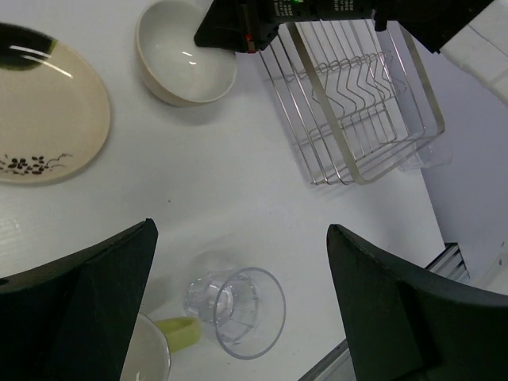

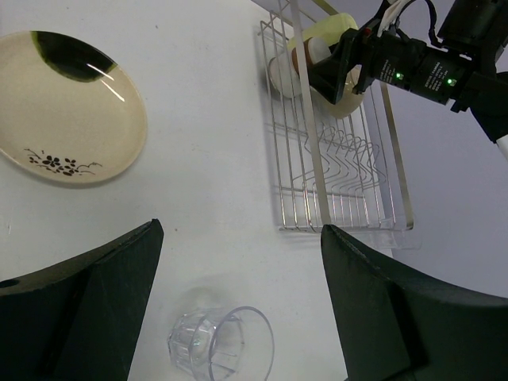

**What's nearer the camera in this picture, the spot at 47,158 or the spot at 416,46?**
The spot at 47,158.

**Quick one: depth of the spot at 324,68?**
42.6 centimetres.

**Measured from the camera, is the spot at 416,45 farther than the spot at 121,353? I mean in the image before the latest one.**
Yes.

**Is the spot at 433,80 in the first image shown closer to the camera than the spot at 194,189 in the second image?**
No.

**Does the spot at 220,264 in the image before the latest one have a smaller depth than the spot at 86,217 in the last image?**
No.

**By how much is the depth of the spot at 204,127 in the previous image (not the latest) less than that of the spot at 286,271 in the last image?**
8.3 centimetres.

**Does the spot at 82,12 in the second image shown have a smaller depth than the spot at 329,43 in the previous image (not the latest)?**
Yes.

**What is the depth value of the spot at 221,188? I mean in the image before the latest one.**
40.5 centimetres.

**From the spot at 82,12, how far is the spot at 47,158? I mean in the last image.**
17.7 centimetres.

